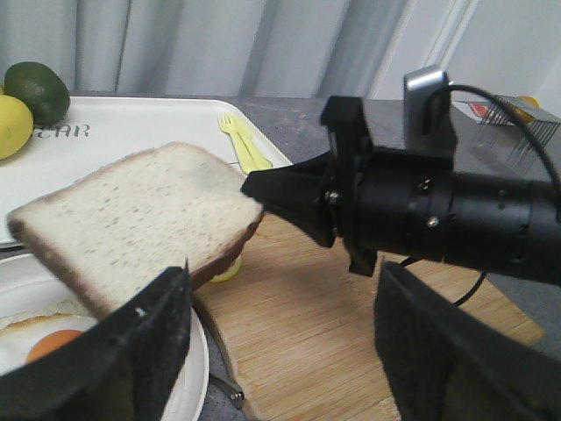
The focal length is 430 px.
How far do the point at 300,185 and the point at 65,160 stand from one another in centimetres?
32.2

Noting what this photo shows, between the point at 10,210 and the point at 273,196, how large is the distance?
27.0cm

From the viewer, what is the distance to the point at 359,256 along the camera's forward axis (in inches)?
11.26

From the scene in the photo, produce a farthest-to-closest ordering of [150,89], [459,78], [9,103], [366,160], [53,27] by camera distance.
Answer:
[459,78] > [150,89] > [53,27] > [9,103] > [366,160]

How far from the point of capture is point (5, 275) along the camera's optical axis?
326 mm

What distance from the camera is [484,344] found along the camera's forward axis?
0.241 ft

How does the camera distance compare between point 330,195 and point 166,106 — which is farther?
point 166,106

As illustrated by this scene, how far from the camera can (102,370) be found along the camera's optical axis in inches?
2.63

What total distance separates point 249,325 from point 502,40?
1.02m

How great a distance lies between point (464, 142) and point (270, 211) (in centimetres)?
72.4

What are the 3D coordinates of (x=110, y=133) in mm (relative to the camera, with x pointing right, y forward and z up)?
(-217, 547, 73)

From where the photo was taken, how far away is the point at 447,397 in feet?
0.25

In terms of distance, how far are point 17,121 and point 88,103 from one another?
0.16 meters

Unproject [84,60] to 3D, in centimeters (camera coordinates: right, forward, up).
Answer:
(-28.0, 61.8, 18.6)

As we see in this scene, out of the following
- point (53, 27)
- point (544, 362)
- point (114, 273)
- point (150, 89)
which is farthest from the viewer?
point (150, 89)

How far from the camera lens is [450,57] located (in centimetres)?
98.4

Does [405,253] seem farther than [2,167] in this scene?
No

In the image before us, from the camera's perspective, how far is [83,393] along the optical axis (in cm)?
6.2

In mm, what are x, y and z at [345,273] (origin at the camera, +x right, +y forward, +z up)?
(65, 433, -83)

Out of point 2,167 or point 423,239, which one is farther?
point 2,167

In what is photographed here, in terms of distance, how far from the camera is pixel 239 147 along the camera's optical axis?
1.971 feet

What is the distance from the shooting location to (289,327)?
14.07 inches

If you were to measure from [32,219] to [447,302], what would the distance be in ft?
0.76
